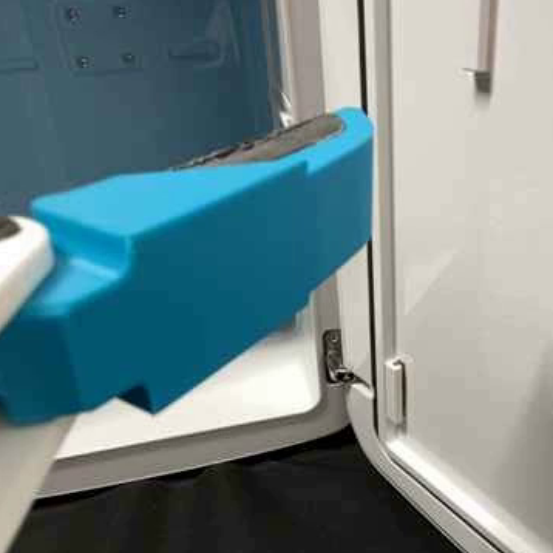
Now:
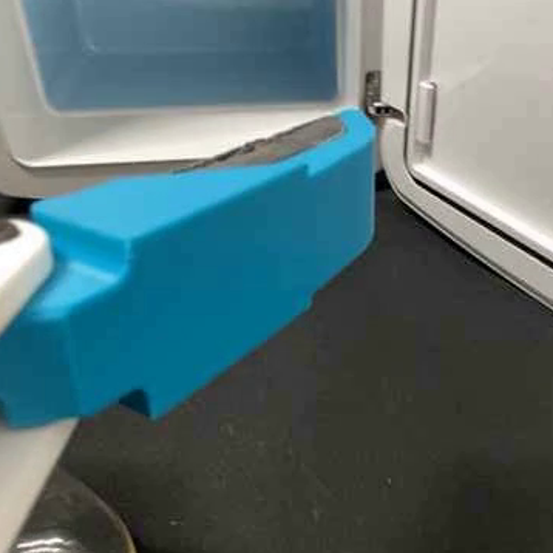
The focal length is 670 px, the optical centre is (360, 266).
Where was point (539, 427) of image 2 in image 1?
out of view
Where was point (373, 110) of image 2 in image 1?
[333, 374]
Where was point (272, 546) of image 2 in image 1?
out of view
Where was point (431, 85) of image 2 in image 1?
[399, 364]
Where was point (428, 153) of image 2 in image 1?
[402, 431]
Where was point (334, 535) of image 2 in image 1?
out of view
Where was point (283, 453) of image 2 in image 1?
out of view
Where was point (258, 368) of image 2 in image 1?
out of view
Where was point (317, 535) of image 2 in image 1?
out of view
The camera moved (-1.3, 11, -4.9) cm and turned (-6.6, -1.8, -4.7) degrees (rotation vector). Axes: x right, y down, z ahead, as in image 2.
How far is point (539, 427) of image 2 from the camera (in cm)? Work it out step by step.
Same point in image 1: out of view, so can't triangulate
Depth by eye ≈ 28.6 cm
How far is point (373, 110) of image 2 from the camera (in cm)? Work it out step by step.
Same point in image 1: (333, 374)
Lens distortion: small
Corrected for the turn = (333, 374) rotated by (6.6, 1.8, 4.7) degrees = (349, 294)
Parallax in y = 294 - 110 = 184 px
Pixels from centre = 294 - 266 = 28 px
Depth = (focal length * move down - pixels from centre * move ahead) / parallax = (670 * 11 - 28 * (-4.9)) / 184 = (7370 - (-137.2)) / 184 = 7507.2 / 184 = 40.8 cm
